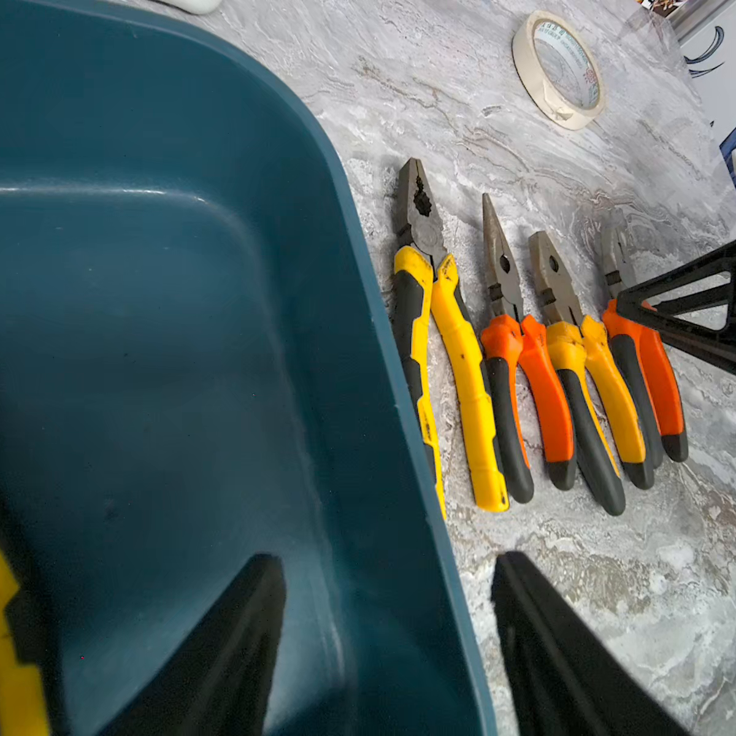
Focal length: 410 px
Prompt: How far left/right must the TCP travel to sit in line with the dark teal plastic tray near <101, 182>?
Response: Left: 10.6 cm

Prompt: lateral/vertical alignment correction for the tape roll
Response: Right: 13.7 cm, up: 15.3 cm

Prompt: Give me the range from the camera to the orange pliers near <514, 333>.
Response: 21.9 cm

Prompt: Say whether the orange pliers near <514, 333> is left of the gripper.
Response: No

Prompt: What's the approach-axis offset to the tape roll from the fingertips?
Response: 37.1 cm

Prompt: Determine the axial distance between the fingertips and the dark teal plastic tray.
Response: 9.8 cm

Prompt: To aim the TCP right at the dark teal plastic tray, is that up or down in the image?
Response: Up

